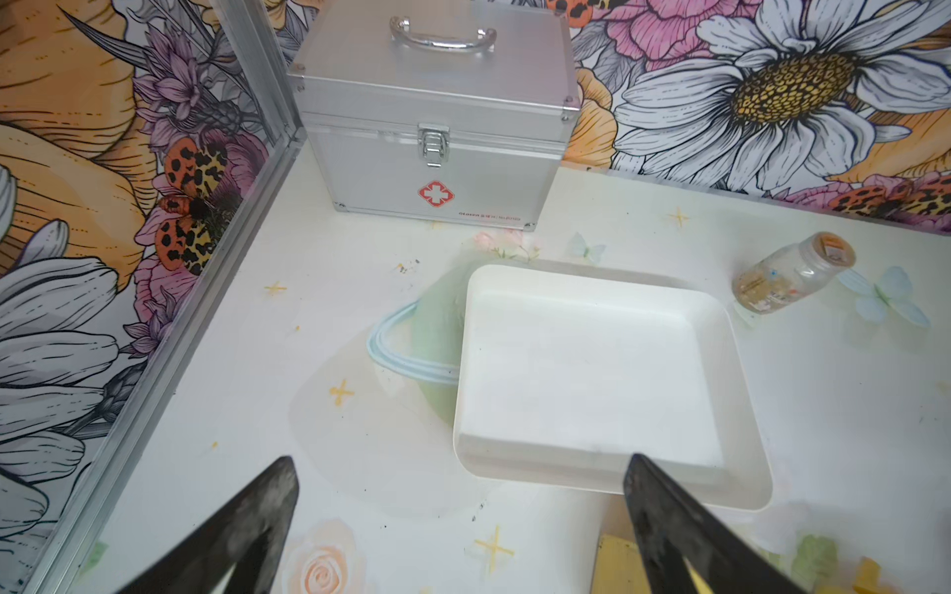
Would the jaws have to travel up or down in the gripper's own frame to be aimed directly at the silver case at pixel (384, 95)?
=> up
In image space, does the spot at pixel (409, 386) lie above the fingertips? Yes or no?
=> Yes
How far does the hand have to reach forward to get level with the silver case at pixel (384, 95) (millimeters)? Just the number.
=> 267
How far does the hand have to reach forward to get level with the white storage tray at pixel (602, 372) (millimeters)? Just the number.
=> 211
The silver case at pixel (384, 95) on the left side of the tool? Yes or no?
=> Yes
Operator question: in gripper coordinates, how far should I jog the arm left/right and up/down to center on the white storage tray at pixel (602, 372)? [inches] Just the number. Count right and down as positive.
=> 5.6, 5.6
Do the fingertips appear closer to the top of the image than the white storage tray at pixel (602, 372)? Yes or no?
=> No
